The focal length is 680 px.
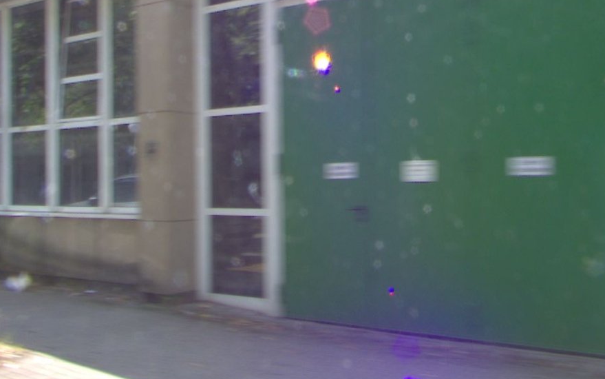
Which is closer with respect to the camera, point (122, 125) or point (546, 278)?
point (546, 278)

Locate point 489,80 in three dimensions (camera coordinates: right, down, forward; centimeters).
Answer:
(175, -98, 619)

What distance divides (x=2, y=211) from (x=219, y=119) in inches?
172

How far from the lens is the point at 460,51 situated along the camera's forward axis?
20.8 ft

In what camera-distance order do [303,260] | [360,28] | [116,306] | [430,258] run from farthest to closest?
[116,306] → [303,260] → [360,28] → [430,258]

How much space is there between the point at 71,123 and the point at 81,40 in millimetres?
1162

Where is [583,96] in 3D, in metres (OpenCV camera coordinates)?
(2.45, -0.77, 5.70)

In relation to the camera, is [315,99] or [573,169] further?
[315,99]

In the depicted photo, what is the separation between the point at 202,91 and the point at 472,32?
139 inches

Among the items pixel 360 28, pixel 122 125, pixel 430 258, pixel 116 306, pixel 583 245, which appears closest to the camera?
pixel 583 245

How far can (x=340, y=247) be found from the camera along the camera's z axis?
7220 millimetres

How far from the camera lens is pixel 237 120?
9.01m

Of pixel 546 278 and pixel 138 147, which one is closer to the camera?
pixel 546 278

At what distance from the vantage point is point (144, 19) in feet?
27.1

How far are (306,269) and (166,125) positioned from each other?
2.32 meters

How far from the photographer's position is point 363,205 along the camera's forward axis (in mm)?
7050

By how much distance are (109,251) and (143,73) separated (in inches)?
95.9

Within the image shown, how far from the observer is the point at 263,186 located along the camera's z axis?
8.96 meters

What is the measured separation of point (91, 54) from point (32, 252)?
2.90m

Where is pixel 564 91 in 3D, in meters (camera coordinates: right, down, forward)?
(2.32, -0.83, 5.78)

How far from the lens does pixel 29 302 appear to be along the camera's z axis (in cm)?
872

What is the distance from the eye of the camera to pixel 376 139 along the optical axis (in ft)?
22.7

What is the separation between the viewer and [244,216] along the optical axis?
8.07 meters
